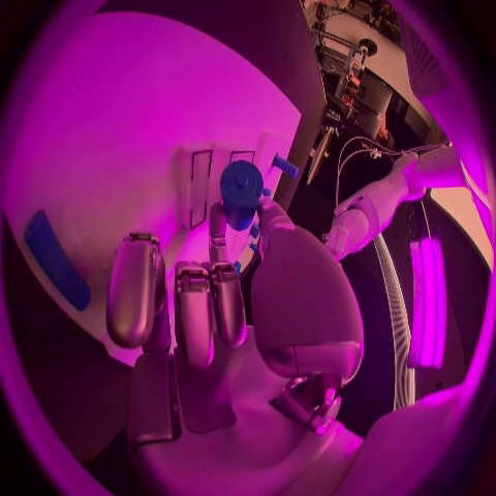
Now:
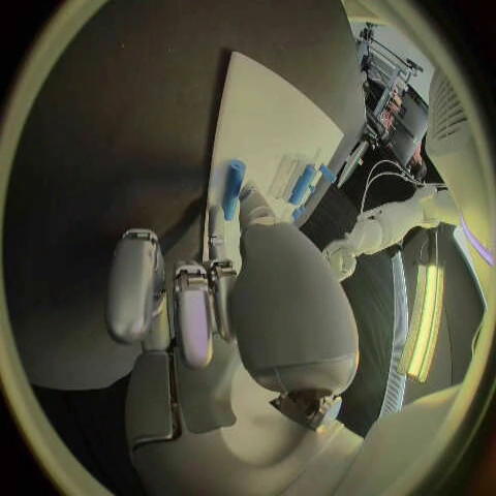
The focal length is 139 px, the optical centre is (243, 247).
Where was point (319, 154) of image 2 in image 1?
[267, 139]
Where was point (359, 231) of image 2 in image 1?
[340, 228]
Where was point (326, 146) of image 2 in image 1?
[276, 127]
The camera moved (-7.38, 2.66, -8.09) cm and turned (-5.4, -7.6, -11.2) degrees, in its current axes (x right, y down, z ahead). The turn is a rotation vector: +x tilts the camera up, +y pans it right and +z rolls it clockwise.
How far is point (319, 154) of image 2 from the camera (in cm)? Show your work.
Match in image 1: (267, 139)
Lens distortion: too large to triangulate
Estimated depth ≈ 22.9 cm
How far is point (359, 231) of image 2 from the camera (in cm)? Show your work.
Match in image 1: (340, 228)
Lens distortion: too large to triangulate
Estimated depth ≈ 34.0 cm
